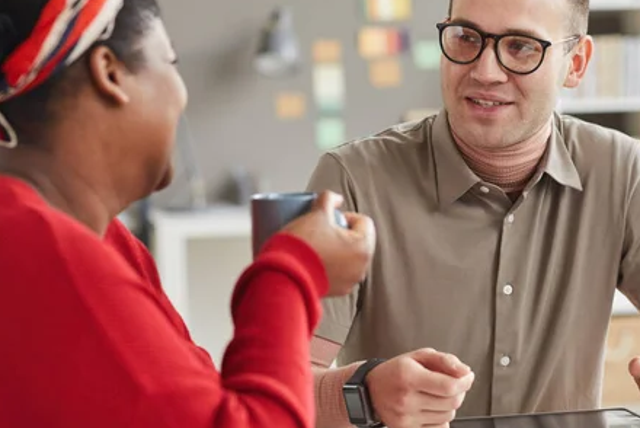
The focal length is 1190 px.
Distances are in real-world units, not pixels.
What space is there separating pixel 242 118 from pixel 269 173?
25cm

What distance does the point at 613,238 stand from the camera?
1.92 metres

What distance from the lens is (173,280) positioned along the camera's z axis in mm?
4414

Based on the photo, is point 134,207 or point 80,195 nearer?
point 80,195

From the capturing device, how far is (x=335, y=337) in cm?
182

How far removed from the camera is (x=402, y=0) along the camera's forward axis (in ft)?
16.3

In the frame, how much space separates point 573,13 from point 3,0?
3.73 ft

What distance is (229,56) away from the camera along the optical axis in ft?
16.1

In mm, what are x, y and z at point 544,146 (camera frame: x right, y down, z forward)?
(367, -111, 1929)

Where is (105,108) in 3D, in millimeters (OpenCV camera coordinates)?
(-192, -94, 1068)

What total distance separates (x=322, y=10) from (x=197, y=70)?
1.88 feet

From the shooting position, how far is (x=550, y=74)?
187cm

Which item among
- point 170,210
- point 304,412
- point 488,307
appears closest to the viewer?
point 304,412

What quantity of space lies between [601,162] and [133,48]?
3.56 feet

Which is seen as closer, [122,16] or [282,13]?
[122,16]

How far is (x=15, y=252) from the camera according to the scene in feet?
3.20

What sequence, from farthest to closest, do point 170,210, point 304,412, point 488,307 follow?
point 170,210 > point 488,307 > point 304,412

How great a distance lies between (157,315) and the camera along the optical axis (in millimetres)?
1001

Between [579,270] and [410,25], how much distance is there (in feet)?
10.6

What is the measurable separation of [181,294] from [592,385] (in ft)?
8.81

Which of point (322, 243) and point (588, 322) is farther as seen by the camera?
point (588, 322)

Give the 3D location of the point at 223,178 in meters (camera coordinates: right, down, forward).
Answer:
(-0.40, -0.15, 4.92)

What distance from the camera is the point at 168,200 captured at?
194 inches
